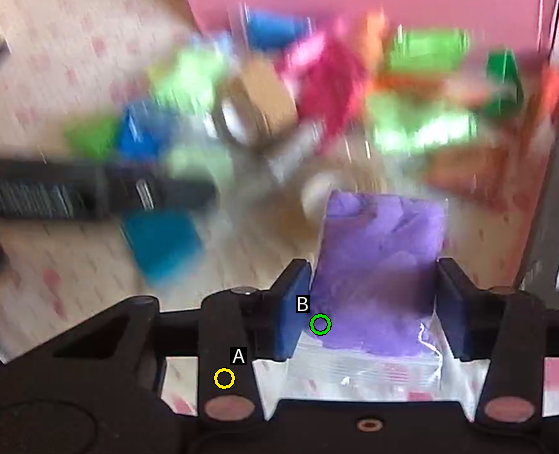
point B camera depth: 13 centimeters.
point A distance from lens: 7 centimeters.
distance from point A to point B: 7 centimeters.
